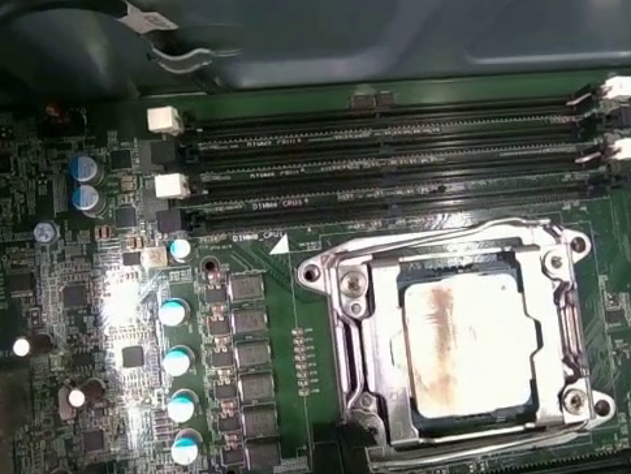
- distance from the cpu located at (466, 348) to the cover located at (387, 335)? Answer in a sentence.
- As the crow flies, the cpu located at (466, 348) to the cover located at (387, 335) is 2.6 centimeters.
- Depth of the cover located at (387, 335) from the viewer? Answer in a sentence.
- From where the picture was taken, the cover located at (387, 335) is about 16.4 centimeters away.
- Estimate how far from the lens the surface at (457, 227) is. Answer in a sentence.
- The camera sees the surface at (457, 227) at a depth of 17.5 centimeters.
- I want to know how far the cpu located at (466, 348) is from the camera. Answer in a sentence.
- The range from the camera to the cpu located at (466, 348) is 16.5 centimeters.
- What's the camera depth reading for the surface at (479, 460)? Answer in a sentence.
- The picture puts the surface at (479, 460) at a depth of 16.9 centimeters.
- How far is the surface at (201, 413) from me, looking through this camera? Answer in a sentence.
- The depth of the surface at (201, 413) is 16.0 centimeters.
